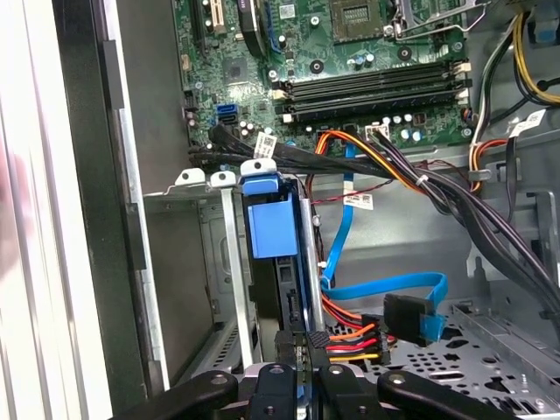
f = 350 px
Relative to the camera, point (264, 223) sits at a depth of 17.0 cm.
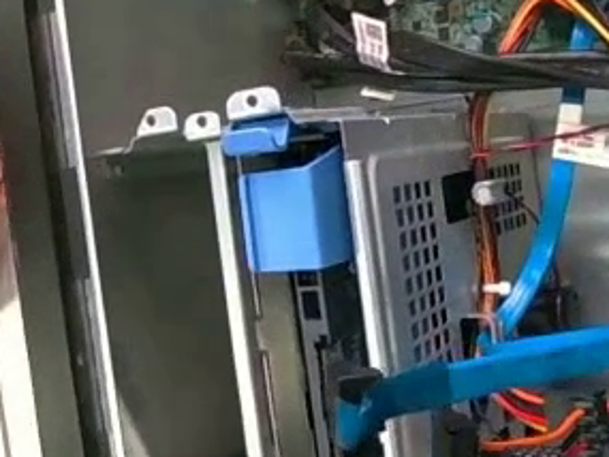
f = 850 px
Relative to the camera, point (67, 265) sits at a depth of 25.2 cm.
